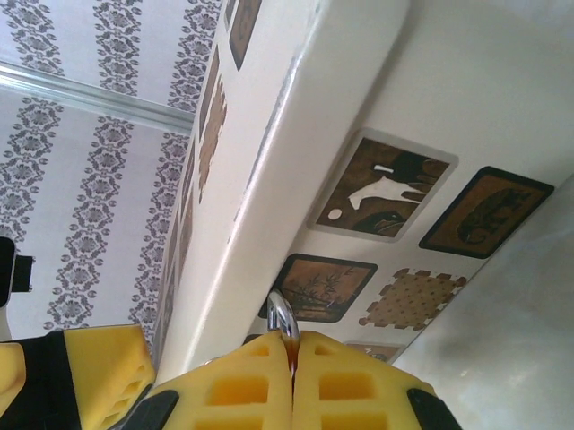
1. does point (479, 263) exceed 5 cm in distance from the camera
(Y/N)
Y
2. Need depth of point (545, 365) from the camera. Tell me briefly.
It's 9.2 cm away.
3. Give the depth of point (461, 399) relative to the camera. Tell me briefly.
That's 11.2 cm.
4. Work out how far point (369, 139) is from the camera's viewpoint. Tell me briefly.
It's roughly 7.3 cm from the lens.
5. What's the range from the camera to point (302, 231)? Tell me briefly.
It's about 8.6 cm away.
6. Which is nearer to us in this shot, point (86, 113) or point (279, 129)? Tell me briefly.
Point (279, 129) is closer to the camera.
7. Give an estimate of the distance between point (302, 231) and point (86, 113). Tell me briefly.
The distance is about 80.3 cm.
